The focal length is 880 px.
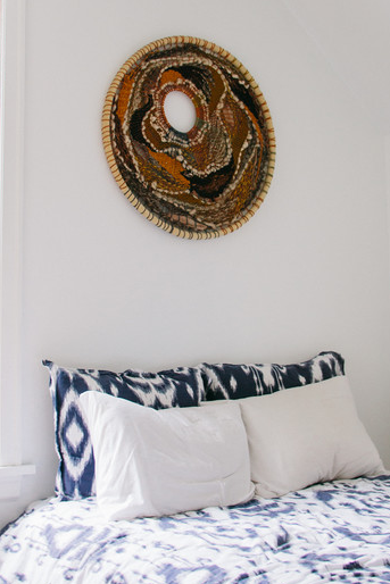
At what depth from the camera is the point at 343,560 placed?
2267 millimetres

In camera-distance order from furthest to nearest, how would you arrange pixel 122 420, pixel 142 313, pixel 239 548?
pixel 142 313 > pixel 122 420 > pixel 239 548

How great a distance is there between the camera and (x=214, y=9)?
378 centimetres

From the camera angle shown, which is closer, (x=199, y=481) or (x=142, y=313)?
(x=199, y=481)

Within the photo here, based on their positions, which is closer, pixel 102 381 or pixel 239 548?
pixel 239 548

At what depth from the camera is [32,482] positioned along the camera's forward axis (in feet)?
10.5

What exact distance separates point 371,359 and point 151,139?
155 cm

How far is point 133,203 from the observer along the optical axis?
3.46 metres

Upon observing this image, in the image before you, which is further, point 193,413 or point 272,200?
point 272,200

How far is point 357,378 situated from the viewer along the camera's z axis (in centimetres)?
417

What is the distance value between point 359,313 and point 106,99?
1622mm

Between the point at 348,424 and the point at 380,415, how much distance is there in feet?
2.77

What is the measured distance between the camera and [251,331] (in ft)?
12.5

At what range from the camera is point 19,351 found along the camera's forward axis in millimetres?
3160

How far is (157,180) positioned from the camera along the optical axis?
353 cm

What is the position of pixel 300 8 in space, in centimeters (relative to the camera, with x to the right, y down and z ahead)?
(49, -131, 401)

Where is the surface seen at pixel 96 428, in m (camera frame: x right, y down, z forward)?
(-0.33, 0.46, 2.93)

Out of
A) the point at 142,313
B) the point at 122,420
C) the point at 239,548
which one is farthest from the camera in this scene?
the point at 142,313

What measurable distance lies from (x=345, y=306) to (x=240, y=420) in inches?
45.8

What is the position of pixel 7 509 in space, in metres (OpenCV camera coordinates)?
(-0.67, 0.77, 3.13)

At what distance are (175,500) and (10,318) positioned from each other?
89 cm

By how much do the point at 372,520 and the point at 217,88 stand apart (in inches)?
75.7

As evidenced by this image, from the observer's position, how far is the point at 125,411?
9.60 ft
